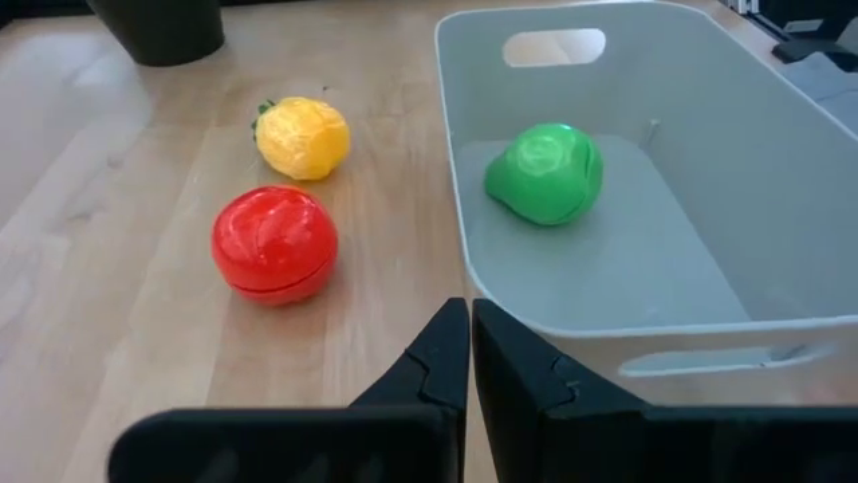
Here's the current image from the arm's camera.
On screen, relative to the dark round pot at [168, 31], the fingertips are lower.
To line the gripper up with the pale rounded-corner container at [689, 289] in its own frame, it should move 11 centimetres right and 3 centimetres down.
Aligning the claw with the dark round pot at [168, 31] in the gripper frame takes 23 centimetres left and 10 centimetres up.
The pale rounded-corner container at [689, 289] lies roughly 15 centimetres from the fingertips.
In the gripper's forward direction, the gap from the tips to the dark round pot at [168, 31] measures 29 centimetres.
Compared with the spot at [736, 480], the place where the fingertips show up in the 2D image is higher.
